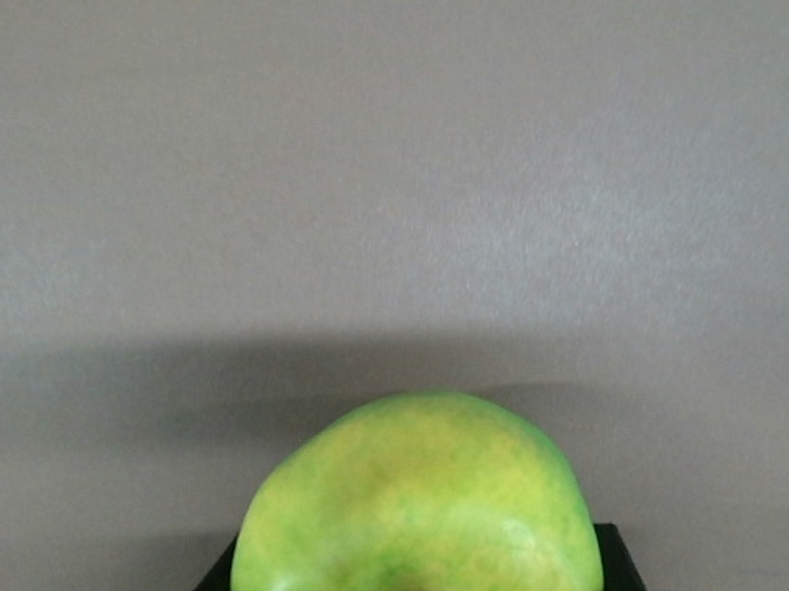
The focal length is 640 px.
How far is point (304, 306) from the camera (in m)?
0.18
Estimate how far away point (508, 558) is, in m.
0.11
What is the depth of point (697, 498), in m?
0.18
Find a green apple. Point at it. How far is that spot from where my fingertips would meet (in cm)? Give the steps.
Where the fingertips would meet: pixel (428, 547), depth ~ 16.4 cm
Green apple: pixel (418, 563), depth ~ 11.4 cm
Forward = object depth - fingertip depth = 11.4 - 16.4 = -5.0 cm
Right of the fingertips ~ 0.1 cm
Down from the fingertips ~ -1.5 cm
Total distance = sqrt(forward**2 + right**2 + down**2) = sqrt((-5.0)**2 + 0.1**2 + (-1.5)**2) = 5.2 cm
